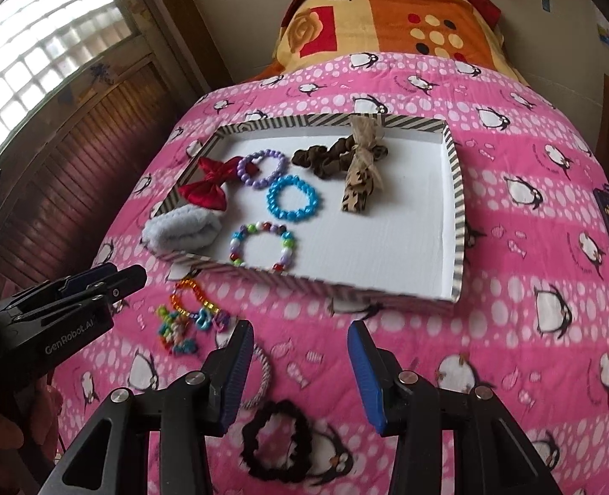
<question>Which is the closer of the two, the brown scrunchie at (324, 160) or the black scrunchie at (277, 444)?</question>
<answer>black scrunchie</answer>
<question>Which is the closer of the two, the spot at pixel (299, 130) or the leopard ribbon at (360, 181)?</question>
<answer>leopard ribbon at (360, 181)</answer>
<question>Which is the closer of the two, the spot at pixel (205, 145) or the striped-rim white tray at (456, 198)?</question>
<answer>striped-rim white tray at (456, 198)</answer>
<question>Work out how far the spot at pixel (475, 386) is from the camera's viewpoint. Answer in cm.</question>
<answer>14</answer>
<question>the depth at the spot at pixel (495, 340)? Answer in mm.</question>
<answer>158</answer>
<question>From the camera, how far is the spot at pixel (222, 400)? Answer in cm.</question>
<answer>7</answer>
